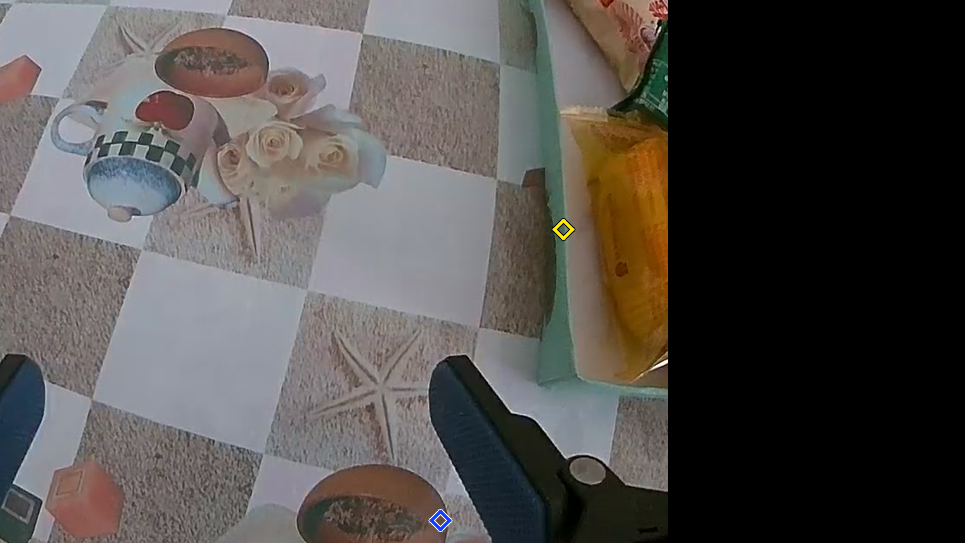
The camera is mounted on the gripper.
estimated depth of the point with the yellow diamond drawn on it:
177 mm
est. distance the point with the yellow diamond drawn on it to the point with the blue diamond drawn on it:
110 mm
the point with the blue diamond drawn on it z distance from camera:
175 mm
